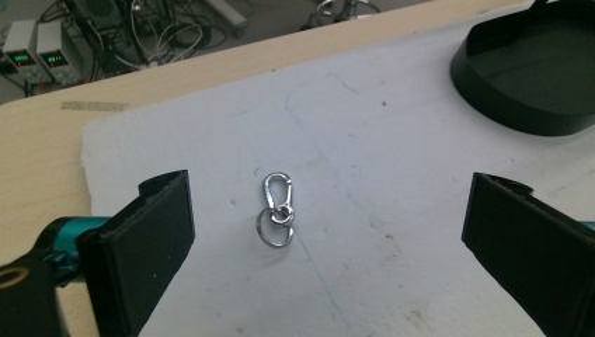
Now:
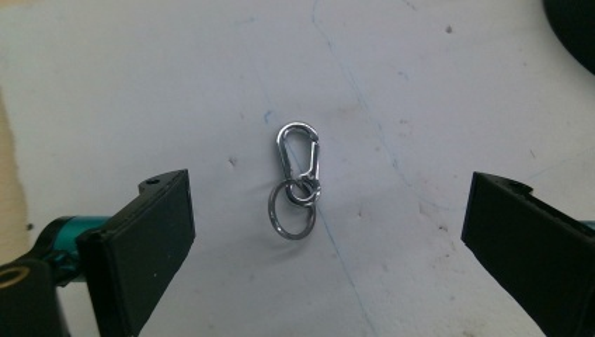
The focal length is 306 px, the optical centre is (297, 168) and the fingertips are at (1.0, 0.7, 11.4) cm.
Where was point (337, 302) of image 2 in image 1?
[311, 293]
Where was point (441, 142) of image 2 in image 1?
[383, 177]
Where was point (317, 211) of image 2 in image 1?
[293, 230]
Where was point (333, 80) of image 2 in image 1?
[302, 144]
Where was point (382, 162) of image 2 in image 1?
[339, 194]
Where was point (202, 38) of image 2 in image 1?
[212, 126]
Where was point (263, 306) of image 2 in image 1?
[255, 299]
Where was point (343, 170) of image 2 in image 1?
[311, 202]
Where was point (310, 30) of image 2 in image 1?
[285, 114]
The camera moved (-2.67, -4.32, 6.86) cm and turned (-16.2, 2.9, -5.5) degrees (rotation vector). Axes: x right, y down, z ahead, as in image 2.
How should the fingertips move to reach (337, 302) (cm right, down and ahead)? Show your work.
In image 1: (311, 293)
Lens distortion: small
Corrected for the turn = (311, 293) rotated by (16.2, -2.9, 5.5) degrees = (288, 200)
Shift in y = 200 - 302 = -102 px
Pixels from centre = 200 - 168 = 32 px
Depth = (focal length · move down - pixels from centre · move ahead) / shift = (306 · (-4.32) - 32 · 6.86) / (-102) = (-1321.92 - 219.52) / (-102) = -1541.44 / (-102) = 15.1 cm
Right of the camera = (x - centre x) · depth / focal length = (337 - 297) · 15.1 / 306 = 2.0 cm
Down from the camera = (y - centre y) · depth / focal length = (302 - 168) · 15.1 / 306 = 6.6 cm
From the fingertips = (right, down, depth) - fingertips = (2.0, 6.6, 15.1) - (1.0, 0.7, 11.4) = (1.0, 5.9, 3.7) cm
If I closed now, would that point be between the fingertips? no
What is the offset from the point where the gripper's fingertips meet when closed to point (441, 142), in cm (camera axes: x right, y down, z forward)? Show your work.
In image 1: (383, 177)
Lens distortion: small
Corrected for the turn = (383, 177) rotated by (16.2, -2.9, 5.5) degrees = (372, 97)
Shift in x = 372 - 441 = -69 px
Pixels from centre = 372 - 297 = 75 px
Depth = (focal length · move right - pixels from centre · move ahead) / shift = (306 · (-2.67) - 75 · 6.86) / (-69) = (-817.02 - 514.5) / (-69) = -1331.52 / (-69) = 19.3 cm
Right of the camera = (x - centre x) · depth / focal length = (441 - 297) · 19.3 / 306 = 9.1 cm
Down from the camera = (y - centre y) · depth / focal length = (142 - 168) · 19.3 / 306 = -1.6 cm
From the fingertips = (right, down, depth) - fingertips = (9.1, -1.6, 19.3) - (1.0, 0.7, 11.4) = (8.1, -2.3, 7.9) cm
If I closed now, would that point be between the fingertips? no
